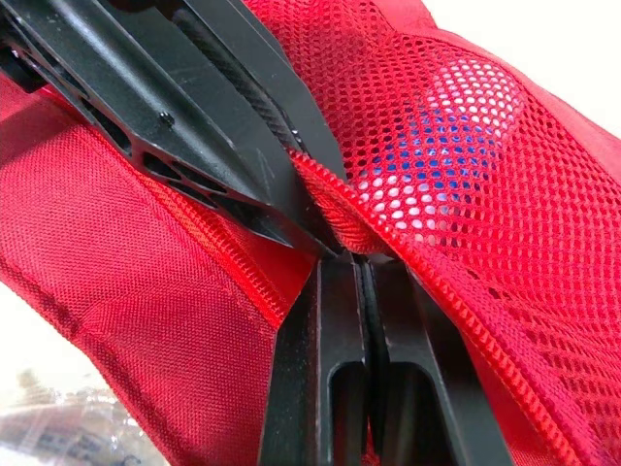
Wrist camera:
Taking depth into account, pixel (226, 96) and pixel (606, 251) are 12cm apart.
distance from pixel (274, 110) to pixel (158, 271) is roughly 5cm
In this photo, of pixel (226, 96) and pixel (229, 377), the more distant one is pixel (229, 377).
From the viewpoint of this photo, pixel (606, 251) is 12cm away.
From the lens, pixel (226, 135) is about 7cm away.
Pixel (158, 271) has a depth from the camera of 9cm.
